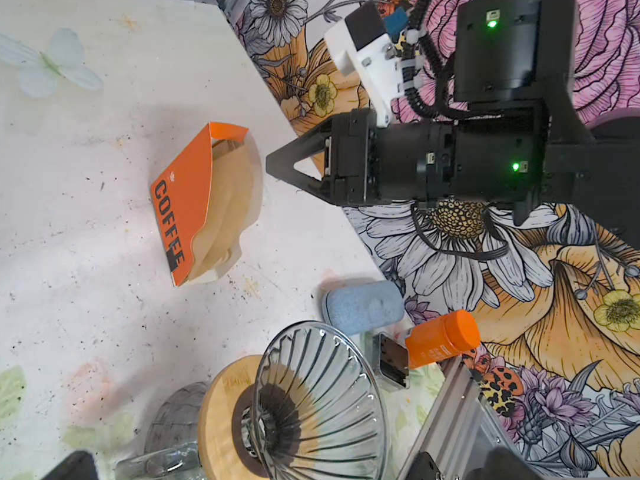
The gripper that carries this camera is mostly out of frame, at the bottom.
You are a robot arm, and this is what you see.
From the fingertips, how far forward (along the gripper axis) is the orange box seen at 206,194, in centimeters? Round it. Looks like 29 cm.
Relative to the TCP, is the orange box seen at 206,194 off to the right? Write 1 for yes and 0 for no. 0
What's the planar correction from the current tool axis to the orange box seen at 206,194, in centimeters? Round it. It's 7 cm left and 3 cm down.
